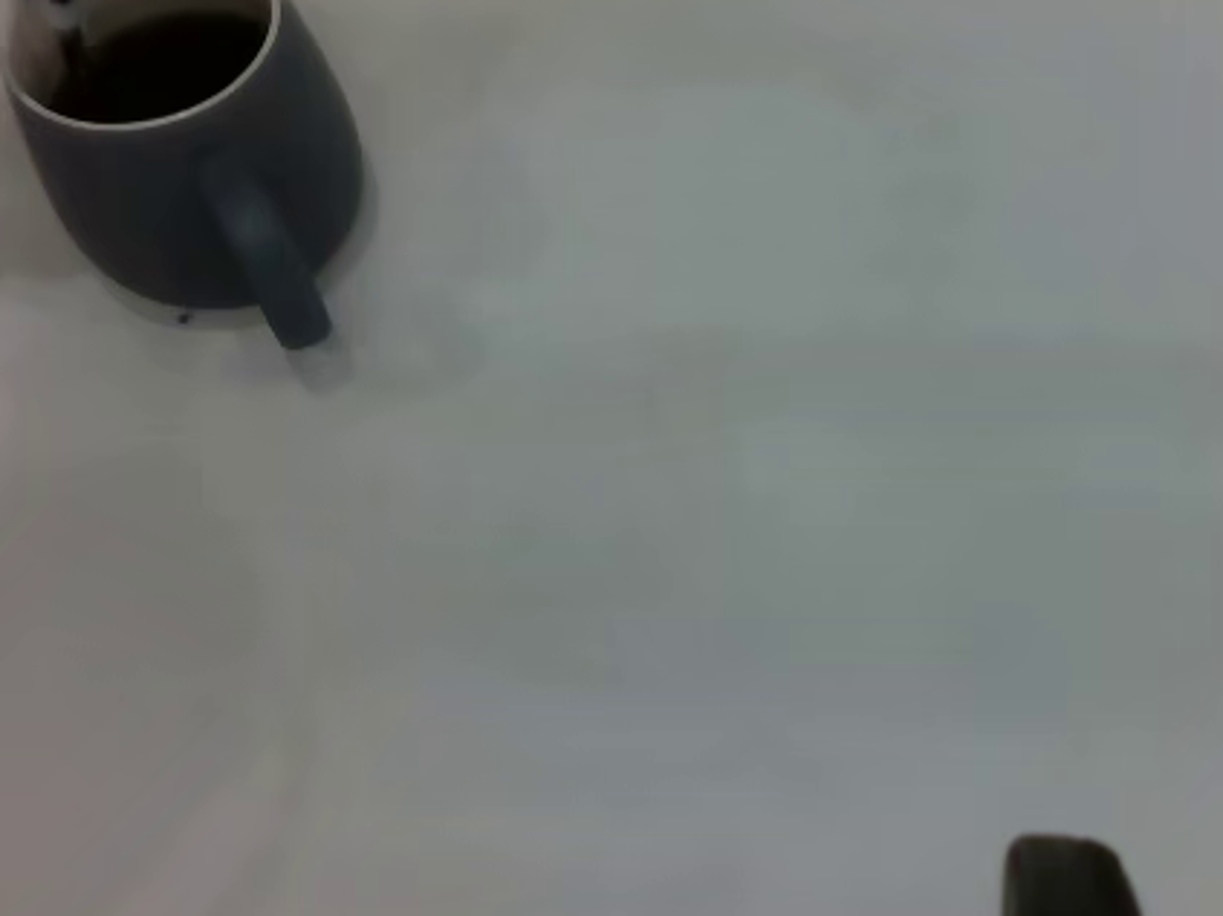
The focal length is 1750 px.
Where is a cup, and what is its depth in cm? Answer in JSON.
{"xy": [215, 203], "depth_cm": 51.4}
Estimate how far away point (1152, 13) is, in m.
0.624
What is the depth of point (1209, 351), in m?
0.554
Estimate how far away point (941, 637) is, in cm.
50.4
